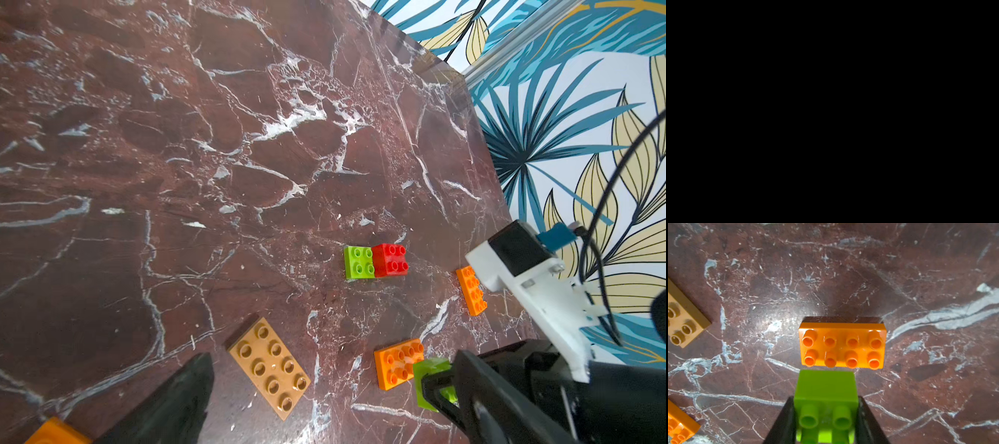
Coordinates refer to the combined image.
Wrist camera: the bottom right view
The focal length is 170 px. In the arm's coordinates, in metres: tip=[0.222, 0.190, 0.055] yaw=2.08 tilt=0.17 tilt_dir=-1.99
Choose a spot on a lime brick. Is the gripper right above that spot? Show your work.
Lime brick: pixel (826, 389)
Going straight down, the gripper lands at: (825, 404)
Offset right in the picture: about 0.001 m
Offset up in the picture: about 0.012 m
Picture right, in the arm's axes = (cos(yaw), sin(yaw)) = (cos(2.08), sin(2.08)) = (-0.487, 0.873)
Picture up, in the arm's axes = (-sin(yaw), cos(yaw)) = (-0.873, -0.487)
Move = offset right * picture right + offset up * picture up = 0.001 * (-0.487, 0.873) + 0.012 * (-0.873, -0.487) = (-0.011, -0.005) m
New position = tip + move = (0.222, 0.190) + (-0.011, -0.005) = (0.211, 0.185) m
Length of the move = sqrt((-0.011)^2 + (-0.005)^2) = 0.012 m
Lined up (within 0.02 m)? 0.012 < 0.02, so yes
